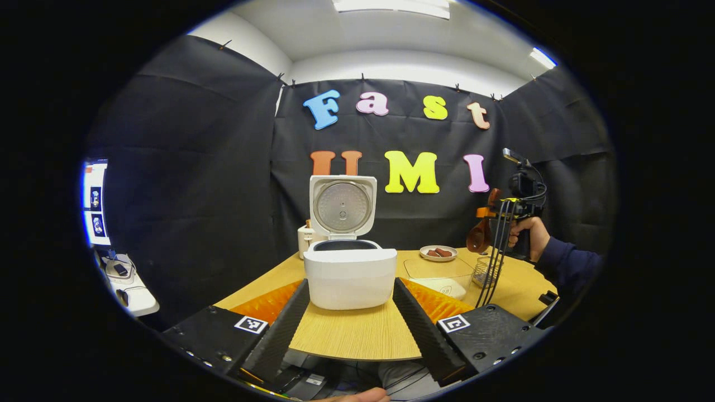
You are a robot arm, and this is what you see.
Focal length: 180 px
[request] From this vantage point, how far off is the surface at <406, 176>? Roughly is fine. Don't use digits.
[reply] One hundred centimetres.
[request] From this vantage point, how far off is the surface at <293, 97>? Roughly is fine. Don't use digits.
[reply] One hundred three centimetres.
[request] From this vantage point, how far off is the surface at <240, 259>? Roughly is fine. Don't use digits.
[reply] Seventy-seven centimetres.
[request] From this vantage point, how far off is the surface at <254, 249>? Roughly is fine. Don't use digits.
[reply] Eighty-six centimetres.
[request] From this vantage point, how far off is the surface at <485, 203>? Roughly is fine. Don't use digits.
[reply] Ninety centimetres.
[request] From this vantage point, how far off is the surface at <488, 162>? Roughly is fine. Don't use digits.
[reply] Eighty-nine centimetres.
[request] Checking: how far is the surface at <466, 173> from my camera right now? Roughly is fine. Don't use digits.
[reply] Ninety-four centimetres.
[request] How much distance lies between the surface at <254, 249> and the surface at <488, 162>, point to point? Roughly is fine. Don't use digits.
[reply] One hundred fifty-six centimetres.
